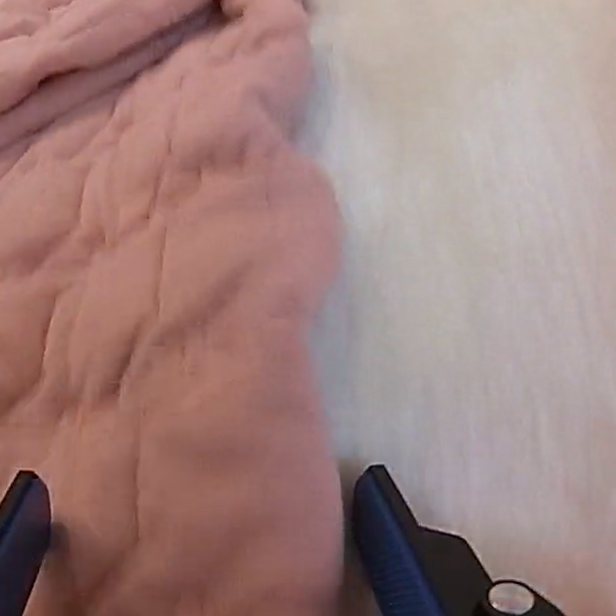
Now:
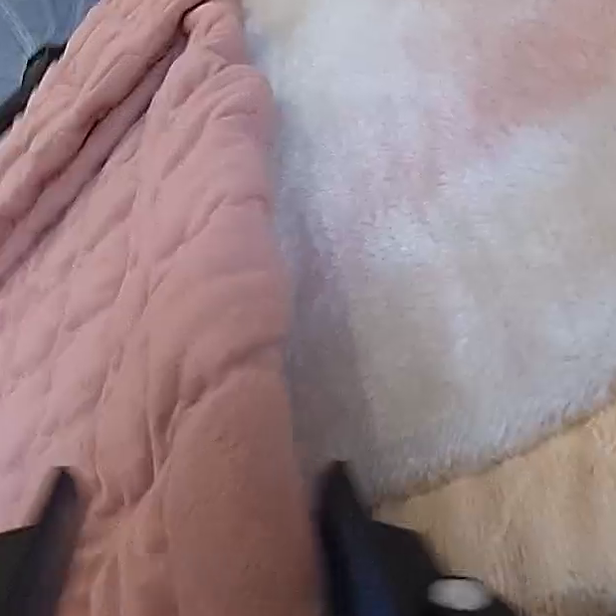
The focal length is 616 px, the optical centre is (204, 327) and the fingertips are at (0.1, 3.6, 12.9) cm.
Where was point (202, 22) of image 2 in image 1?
[254, 11]
